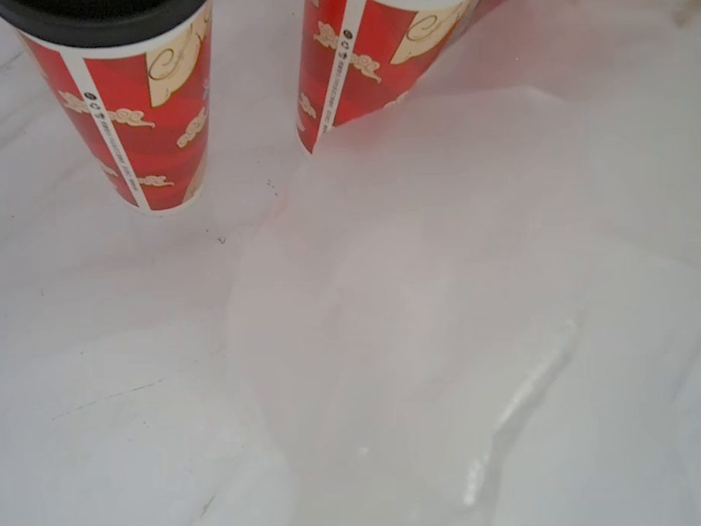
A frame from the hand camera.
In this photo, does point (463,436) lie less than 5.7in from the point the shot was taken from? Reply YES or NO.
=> NO
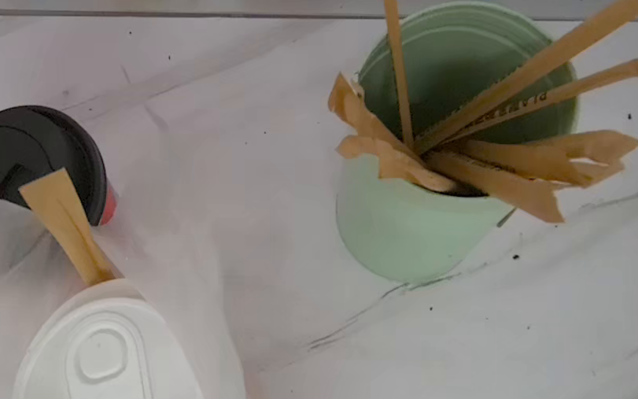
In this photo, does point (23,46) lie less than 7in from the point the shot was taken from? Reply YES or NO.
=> NO
